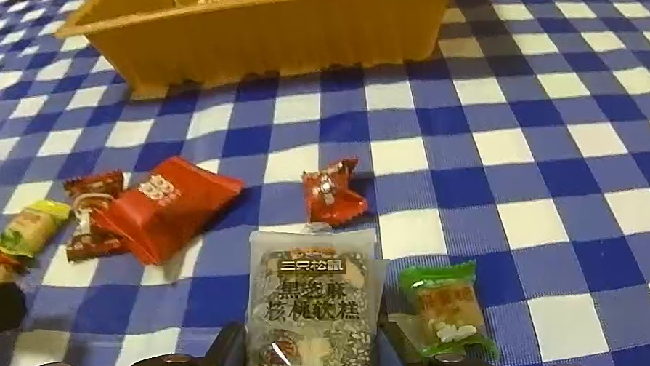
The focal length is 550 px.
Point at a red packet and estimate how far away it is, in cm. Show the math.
Position in the image: (176, 201)
Edge pixels: (146, 180), (196, 235)
Apparent size = √((196 − 146)² + (235 − 180)²) = 74 px
Actual size ≈ 3.5 cm
Depth = focal length × actual size / apparent size = 550 × 3.5 / 74 = 26.0 cm
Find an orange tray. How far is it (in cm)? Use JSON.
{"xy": [192, 10], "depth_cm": 30.3}
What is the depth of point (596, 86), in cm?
29.6
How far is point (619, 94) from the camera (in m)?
0.287
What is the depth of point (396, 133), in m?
0.288
